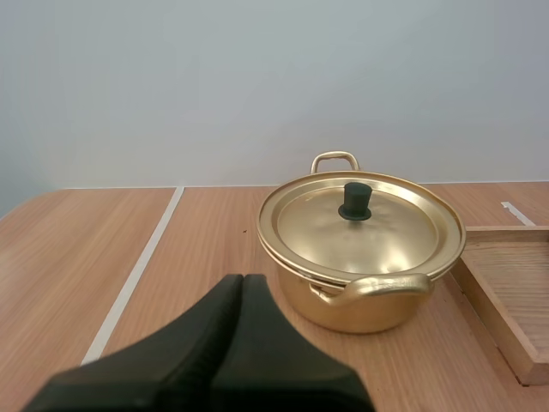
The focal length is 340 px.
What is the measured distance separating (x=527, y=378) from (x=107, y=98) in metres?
0.516

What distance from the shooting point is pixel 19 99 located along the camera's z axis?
0.433 m

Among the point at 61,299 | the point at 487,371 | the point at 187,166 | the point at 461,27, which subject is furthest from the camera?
the point at 187,166

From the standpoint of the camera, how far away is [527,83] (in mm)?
423

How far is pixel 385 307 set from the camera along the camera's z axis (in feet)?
0.759

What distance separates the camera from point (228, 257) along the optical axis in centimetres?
35.4

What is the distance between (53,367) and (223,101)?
33.3 cm

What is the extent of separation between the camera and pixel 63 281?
32.6 cm

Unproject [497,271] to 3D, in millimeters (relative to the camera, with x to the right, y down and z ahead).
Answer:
(208, 64, 316)

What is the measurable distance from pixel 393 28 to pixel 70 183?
0.495 m

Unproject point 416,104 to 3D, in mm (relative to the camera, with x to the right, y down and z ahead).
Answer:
(179, -133, 438)

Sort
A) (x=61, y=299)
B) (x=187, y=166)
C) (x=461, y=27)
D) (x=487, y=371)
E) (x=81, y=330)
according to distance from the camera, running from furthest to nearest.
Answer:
(x=187, y=166) → (x=461, y=27) → (x=61, y=299) → (x=81, y=330) → (x=487, y=371)

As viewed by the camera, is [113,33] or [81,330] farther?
[113,33]

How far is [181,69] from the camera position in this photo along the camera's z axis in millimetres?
415

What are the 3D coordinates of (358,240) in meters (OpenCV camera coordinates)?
(0.059, 0.027, 0.256)

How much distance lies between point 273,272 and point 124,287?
143 mm

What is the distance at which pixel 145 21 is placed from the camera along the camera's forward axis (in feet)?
1.264

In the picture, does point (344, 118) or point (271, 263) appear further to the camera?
point (344, 118)

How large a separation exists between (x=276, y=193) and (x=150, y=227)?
178 mm

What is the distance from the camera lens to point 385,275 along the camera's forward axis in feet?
0.646

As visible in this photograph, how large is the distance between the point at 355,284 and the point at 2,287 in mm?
336

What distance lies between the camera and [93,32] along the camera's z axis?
0.391 m

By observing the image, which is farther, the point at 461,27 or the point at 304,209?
the point at 461,27
